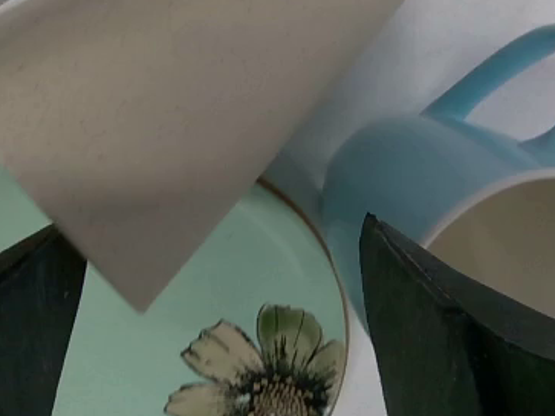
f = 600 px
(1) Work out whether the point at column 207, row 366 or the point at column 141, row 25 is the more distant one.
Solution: point at column 207, row 366
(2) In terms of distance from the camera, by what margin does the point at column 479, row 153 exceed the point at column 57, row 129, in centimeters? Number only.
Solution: 5.4
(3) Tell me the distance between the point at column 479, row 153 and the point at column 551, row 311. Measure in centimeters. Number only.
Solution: 6.6
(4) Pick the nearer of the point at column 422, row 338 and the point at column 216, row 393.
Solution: point at column 422, row 338
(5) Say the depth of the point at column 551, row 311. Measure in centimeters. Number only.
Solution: 20.6
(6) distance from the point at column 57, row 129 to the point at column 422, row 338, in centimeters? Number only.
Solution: 8.3
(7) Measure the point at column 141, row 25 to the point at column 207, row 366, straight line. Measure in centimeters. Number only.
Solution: 17.7
